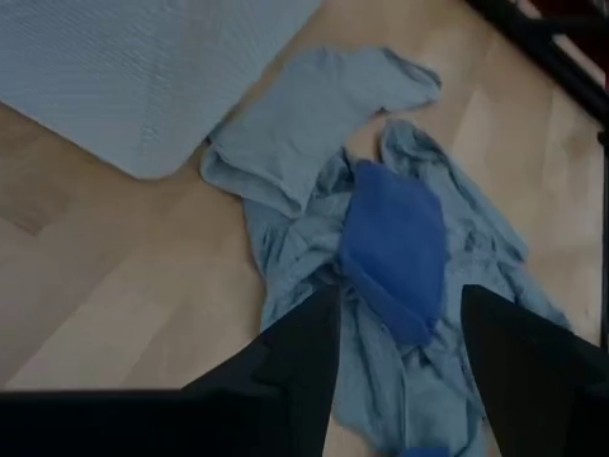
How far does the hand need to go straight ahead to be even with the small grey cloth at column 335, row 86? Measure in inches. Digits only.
12.6
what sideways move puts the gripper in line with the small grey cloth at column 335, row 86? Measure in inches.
1.6 to the left
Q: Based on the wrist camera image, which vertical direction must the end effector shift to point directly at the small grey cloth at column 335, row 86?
up
